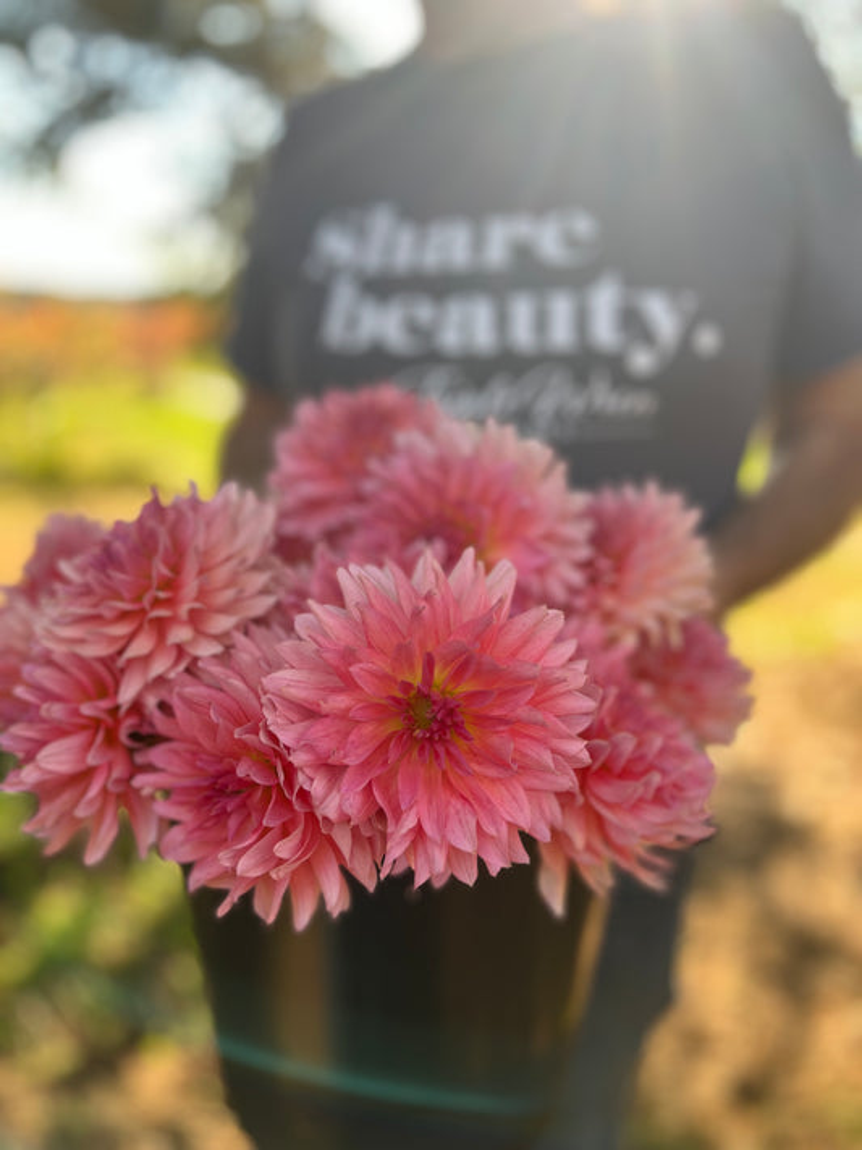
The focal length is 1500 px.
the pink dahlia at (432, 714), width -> 13.0 centimetres
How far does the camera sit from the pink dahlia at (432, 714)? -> 59.7 centimetres
